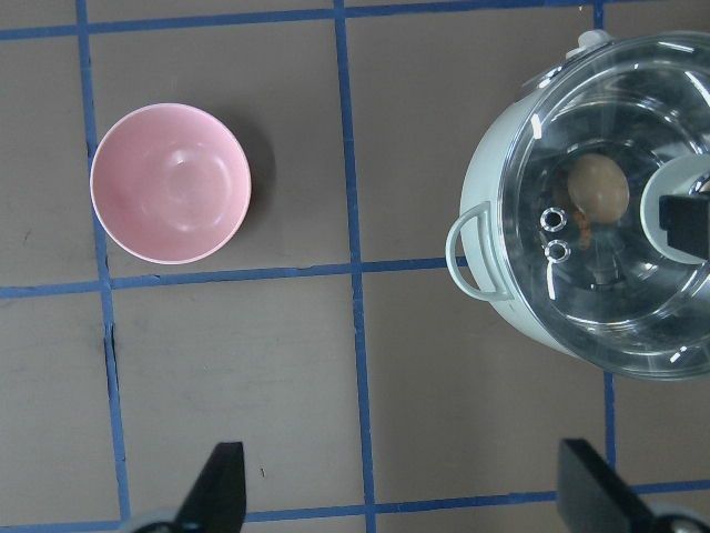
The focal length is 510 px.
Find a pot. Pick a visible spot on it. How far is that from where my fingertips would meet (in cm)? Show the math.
Where the fingertips would meet: at (397, 452), depth ~ 16.0 cm
Pot: at (580, 227), depth ~ 42.8 cm
Ahead = object depth - fingertip depth = 42.8 - 16.0 = 26.8 cm
Right of the fingertips ~ 17.2 cm
Down from the fingertips ~ -9.1 cm
Distance = sqrt(ahead**2 + right**2 + down**2) = sqrt(26.8**2 + 17.2**2 + (-9.1)**2) = 33.1 cm
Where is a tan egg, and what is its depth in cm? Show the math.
Location: (597, 185)
Edges: (576, 161), (622, 215)
Size in pixels = sqrt((622 - 576)**2 + (215 - 161)**2) = 71 px
True size ~ 5.8 cm
Distance from the camera = focal length * true size / size in pixels = 510 * 5.8 / 71 = 41.7 cm
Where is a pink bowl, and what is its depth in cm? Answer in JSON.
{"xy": [171, 180], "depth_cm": 47.9}
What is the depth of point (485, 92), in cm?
48.3
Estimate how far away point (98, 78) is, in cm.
48.0
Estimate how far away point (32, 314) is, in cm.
49.2
